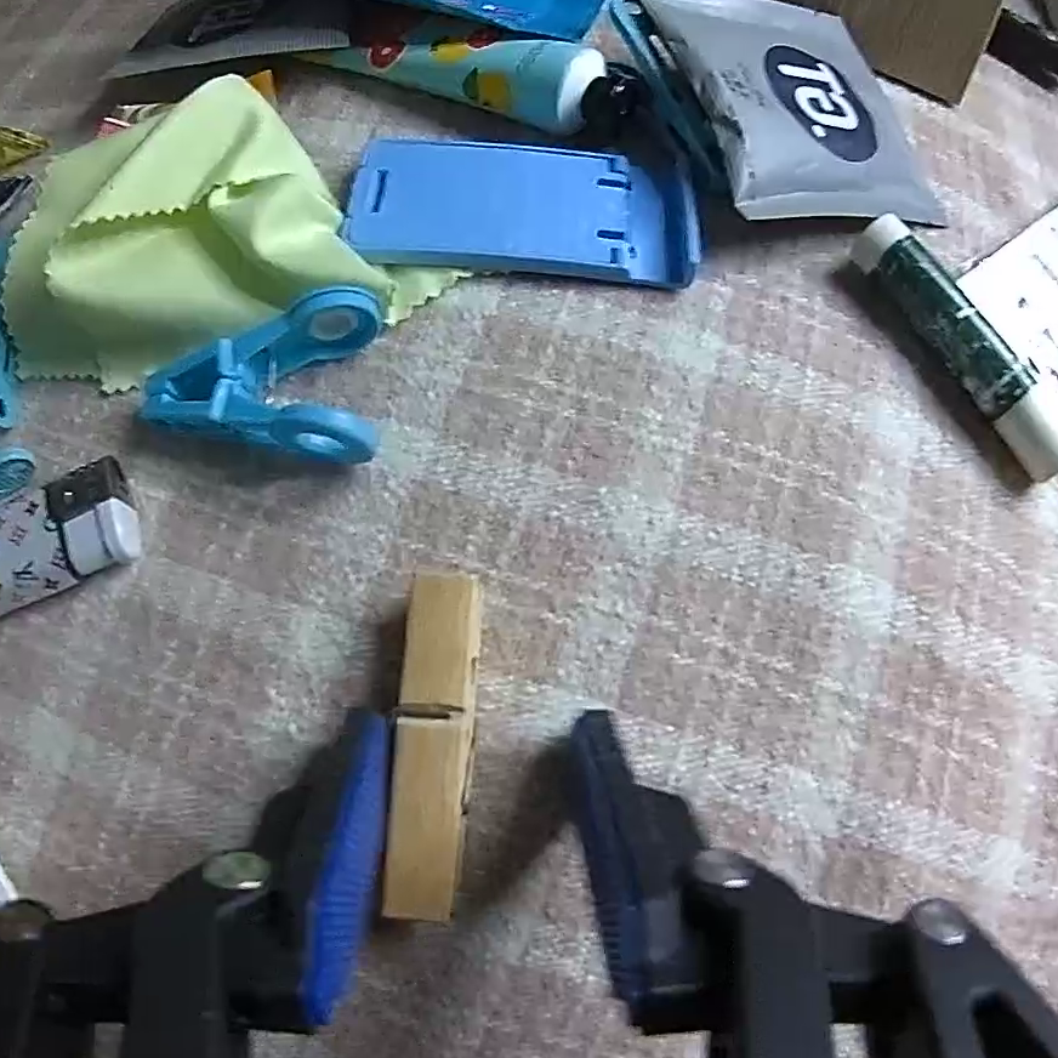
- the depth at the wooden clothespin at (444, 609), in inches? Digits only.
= 4.6
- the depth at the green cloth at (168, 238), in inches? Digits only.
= 5.2
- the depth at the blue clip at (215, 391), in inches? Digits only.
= 5.0
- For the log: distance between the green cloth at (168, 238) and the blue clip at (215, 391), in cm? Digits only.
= 3.7
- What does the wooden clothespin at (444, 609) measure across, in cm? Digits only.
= 1.2
